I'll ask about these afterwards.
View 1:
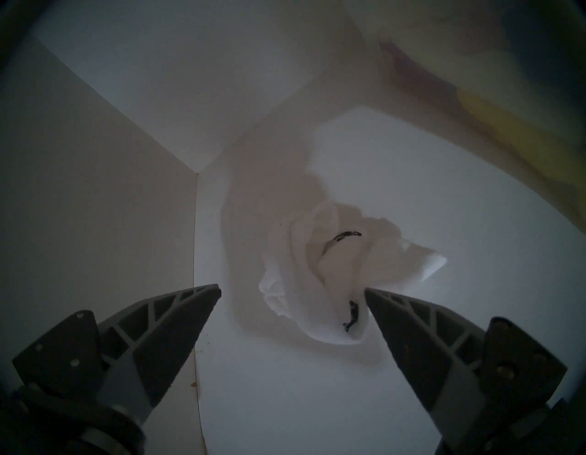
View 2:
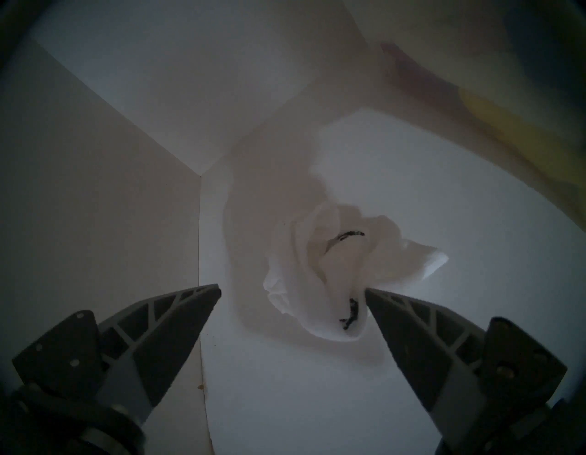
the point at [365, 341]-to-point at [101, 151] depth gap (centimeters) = 11.5
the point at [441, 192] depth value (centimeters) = 16.8
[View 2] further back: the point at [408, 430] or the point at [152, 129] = point at [152, 129]
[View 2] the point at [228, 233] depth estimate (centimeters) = 30.9
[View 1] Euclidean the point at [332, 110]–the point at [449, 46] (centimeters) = 17.6
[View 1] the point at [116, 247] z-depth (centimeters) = 22.6
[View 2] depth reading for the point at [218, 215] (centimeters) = 34.8
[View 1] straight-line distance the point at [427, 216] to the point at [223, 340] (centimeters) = 22.0
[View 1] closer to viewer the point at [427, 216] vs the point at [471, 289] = point at [471, 289]
